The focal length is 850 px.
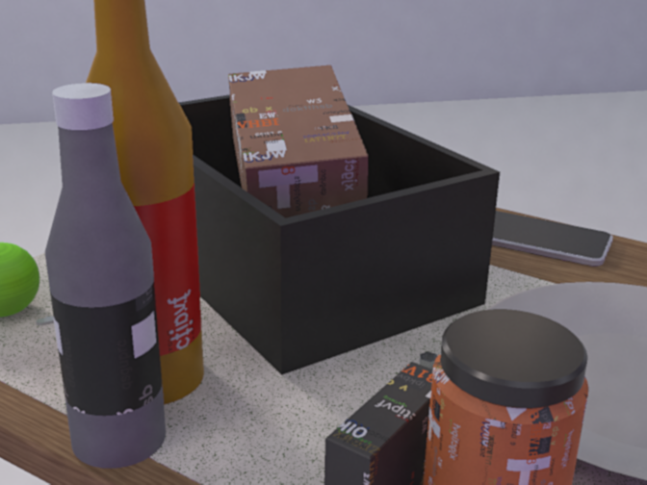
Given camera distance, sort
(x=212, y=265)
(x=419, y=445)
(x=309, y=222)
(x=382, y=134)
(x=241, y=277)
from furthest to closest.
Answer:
(x=382, y=134), (x=212, y=265), (x=241, y=277), (x=309, y=222), (x=419, y=445)

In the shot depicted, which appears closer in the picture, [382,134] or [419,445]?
[419,445]

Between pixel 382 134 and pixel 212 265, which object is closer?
pixel 212 265

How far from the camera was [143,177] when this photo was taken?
515mm

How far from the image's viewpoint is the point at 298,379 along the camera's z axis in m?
0.618

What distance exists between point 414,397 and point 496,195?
0.832 ft

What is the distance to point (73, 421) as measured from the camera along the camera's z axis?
1.718ft

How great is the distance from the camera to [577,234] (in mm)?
835

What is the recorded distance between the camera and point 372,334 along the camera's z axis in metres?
0.659

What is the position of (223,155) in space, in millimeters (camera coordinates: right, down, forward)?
(-101, -89, 866)

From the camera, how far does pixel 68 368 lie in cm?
50.4

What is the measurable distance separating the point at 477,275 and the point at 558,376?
12.09 inches

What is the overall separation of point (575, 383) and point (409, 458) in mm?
113

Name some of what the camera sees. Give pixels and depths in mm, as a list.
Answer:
- bottle (102, 293): 476 mm
- box (384, 435): 444 mm

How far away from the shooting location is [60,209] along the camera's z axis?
1.551 feet

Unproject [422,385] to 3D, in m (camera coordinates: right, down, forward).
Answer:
(0.056, 0.081, 0.485)

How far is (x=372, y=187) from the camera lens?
81.0 cm

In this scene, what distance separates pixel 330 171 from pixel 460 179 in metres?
0.100
